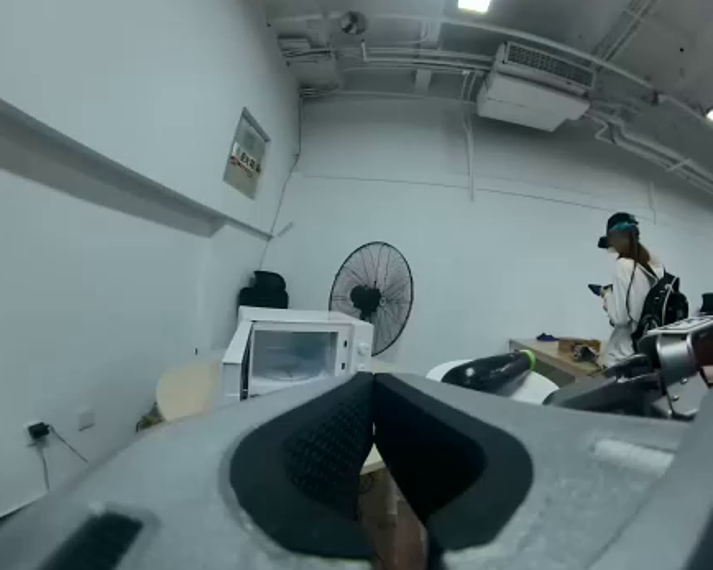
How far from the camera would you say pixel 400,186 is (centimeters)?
Estimated at 217.1 cm.

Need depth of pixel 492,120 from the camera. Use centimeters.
It's 205.7 cm away.

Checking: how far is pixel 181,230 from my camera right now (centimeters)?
128.2 cm.

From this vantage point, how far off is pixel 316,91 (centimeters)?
Pixel 316,91 sits about 204.0 cm away.

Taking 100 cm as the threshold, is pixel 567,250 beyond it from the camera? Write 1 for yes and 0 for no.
1

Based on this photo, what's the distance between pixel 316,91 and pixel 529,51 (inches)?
They're about 78.2 in apart.

